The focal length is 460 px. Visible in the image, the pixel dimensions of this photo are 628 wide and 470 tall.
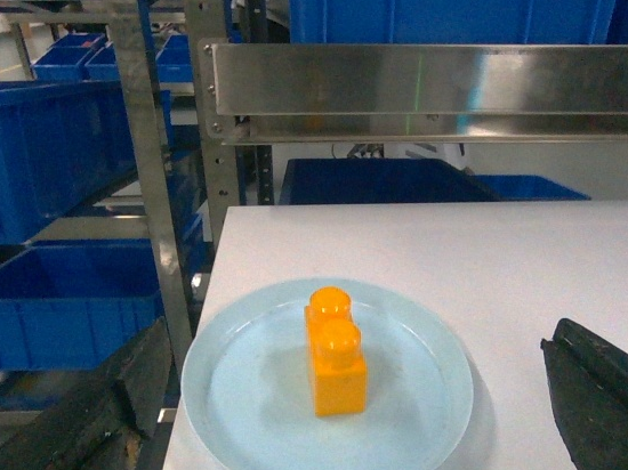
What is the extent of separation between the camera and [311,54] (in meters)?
0.438

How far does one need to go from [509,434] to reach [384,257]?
0.203m

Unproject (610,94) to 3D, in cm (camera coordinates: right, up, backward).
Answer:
(30.5, 14.6, -47.3)

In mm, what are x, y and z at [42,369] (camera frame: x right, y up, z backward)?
(-541, -268, -912)

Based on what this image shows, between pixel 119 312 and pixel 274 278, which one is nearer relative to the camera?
pixel 274 278

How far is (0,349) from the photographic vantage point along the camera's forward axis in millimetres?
909

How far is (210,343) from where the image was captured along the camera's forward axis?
31.8cm

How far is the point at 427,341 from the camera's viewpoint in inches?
12.84

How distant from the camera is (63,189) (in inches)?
23.68

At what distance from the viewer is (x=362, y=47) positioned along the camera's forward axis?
0.436m

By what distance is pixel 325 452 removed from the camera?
25.4cm

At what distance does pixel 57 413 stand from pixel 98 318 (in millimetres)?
911

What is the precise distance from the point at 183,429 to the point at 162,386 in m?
0.195

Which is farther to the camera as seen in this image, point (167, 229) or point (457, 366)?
point (167, 229)

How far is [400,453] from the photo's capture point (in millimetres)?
253

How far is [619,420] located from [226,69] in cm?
43.7

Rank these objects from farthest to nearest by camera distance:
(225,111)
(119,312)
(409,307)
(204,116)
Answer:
(119,312)
(204,116)
(225,111)
(409,307)

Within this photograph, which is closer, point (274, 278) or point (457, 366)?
point (457, 366)

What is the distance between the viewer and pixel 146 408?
8.8cm

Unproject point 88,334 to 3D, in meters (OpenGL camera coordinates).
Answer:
(-0.445, -0.198, -0.904)

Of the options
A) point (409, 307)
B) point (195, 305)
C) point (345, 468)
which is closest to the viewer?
point (345, 468)

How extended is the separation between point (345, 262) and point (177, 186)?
358 mm

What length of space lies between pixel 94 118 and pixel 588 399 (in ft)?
2.407
